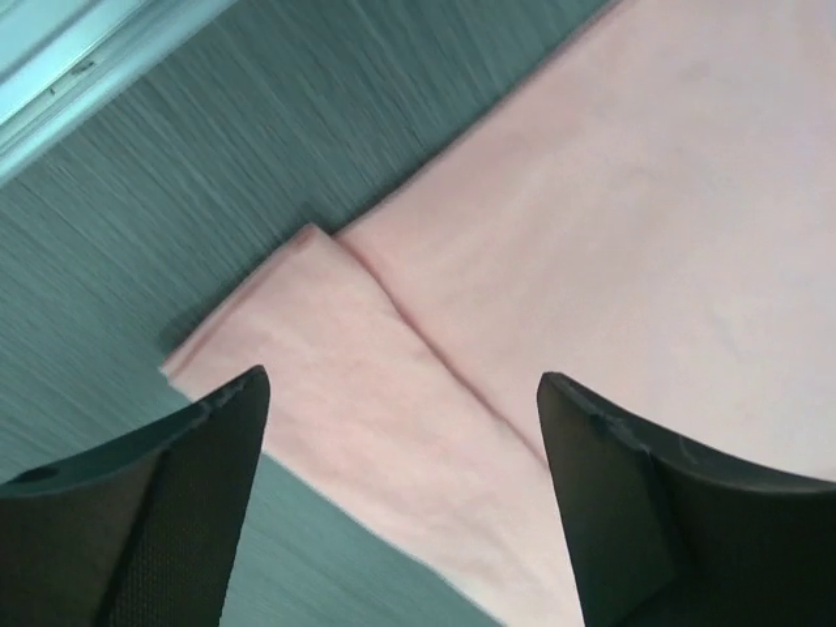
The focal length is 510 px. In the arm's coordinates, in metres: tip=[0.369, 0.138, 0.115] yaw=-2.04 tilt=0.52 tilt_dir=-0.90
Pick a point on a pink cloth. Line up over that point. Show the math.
Pink cloth: at (370, 421)
Spot straight below the gripper: (359, 271)
Error right in the image: about 0.002 m
Error up in the image: about -0.086 m
Image right, in the arm's axes = (cos(yaw), sin(yaw)) = (cos(-2.04), sin(-2.04)) = (-0.452, -0.892)
Image up, in the arm's axes = (-sin(yaw), cos(yaw)) = (0.892, -0.452)
Move = error right * image right + error up * image up = 0.002 * (-0.452, -0.892) + (-0.086) * (0.892, -0.452) = (-0.078, 0.037) m
New position = tip + move = (0.369, 0.138) + (-0.078, 0.037) = (0.291, 0.175) m
Distance to move = sqrt((-0.078)^2 + 0.037^2) = 0.086 m
Lined up already (within 0.02 m)? 0.086 >= 0.02, so no
